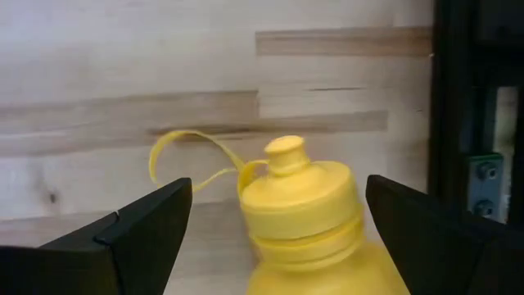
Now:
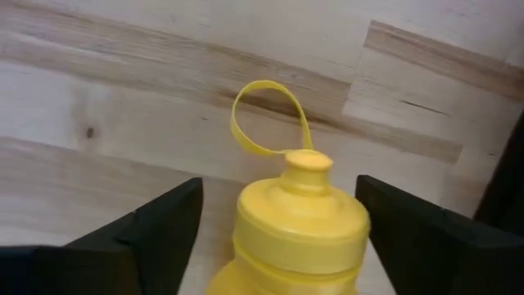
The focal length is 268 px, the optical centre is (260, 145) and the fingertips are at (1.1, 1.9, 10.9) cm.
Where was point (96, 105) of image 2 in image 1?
[51, 174]
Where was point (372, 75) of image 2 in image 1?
[274, 77]
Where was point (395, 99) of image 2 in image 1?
[305, 90]
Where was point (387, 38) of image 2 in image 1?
[276, 42]
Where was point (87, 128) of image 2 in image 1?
[49, 195]
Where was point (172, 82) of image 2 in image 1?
[108, 136]
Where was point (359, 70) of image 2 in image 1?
[261, 76]
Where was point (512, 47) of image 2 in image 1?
[393, 12]
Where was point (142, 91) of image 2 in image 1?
[85, 151]
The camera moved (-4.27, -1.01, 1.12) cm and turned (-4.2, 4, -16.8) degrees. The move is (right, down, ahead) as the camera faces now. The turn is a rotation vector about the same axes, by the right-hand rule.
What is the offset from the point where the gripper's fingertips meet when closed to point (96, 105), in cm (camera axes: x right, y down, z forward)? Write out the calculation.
In image 1: (51, 174)
Lens distortion: small
With the camera's turn undone = (51, 174) rotated by (4.2, -4, 16.8) degrees = (22, 87)
Parallax in x = 22 - 96 = -74 px
Pixels from centre = 22 - 260 = -238 px
Depth = (focal length * move right - pixels from centre * move ahead) / parallax = (268 * (-4.27) - (-238) * 1.12) / (-74) = (-1144.36 - (-266.56)) / (-74) = -877.8 / (-74) = 11.9 cm
Right of the camera = (x - centre x) * depth / focal length = (96 - 260) * 11.9 / 268 = -7.3 cm
Down from the camera = (y - centre y) * depth / focal length = (105 - 145) * 11.9 / 268 = -1.8 cm
From the fingertips = (right, down, depth) - fingertips = (-7.3, -1.8, 11.9) - (1.1, 1.9, 10.9) = (-8.4, -3.7, 1.0) cm
If I closed now, would that point be between the fingertips? no
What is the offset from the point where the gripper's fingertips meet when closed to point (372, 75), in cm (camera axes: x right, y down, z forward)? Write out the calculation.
In image 1: (274, 77)
Lens distortion: small
With the camera's turn undone = (274, 77) rotated by (4.2, -4, 16.8) degrees = (278, 61)
Parallax in x = 278 - 372 = -94 px
Pixels from centre = 278 - 260 = 18 px
Depth = (focal length * move right - pixels from centre * move ahead) / parallax = (268 * (-4.27) - 18 * 1.12) / (-94) = (-1144.36 - 20.16) / (-94) = -1164.52 / (-94) = 12.4 cm
Right of the camera = (x - centre x) * depth / focal length = (372 - 260) * 12.4 / 268 = 5.2 cm
Down from the camera = (y - centre y) * depth / focal length = (75 - 145) * 12.4 / 268 = -3.2 cm
From the fingertips = (right, down, depth) - fingertips = (5.2, -3.2, 12.4) - (1.1, 1.9, 10.9) = (4.1, -5.1, 1.5) cm
If I closed now, would that point be between the fingertips? no
